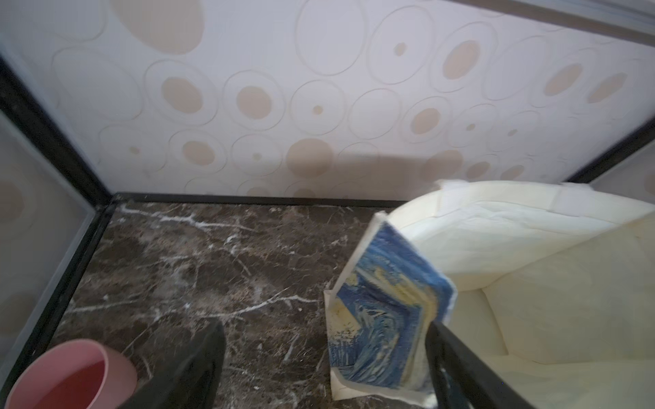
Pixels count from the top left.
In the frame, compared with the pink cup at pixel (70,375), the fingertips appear higher.
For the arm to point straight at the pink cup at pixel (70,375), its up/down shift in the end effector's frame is 7.9 inches down.
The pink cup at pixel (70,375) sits 14.5 inches from the gripper's fingertips.
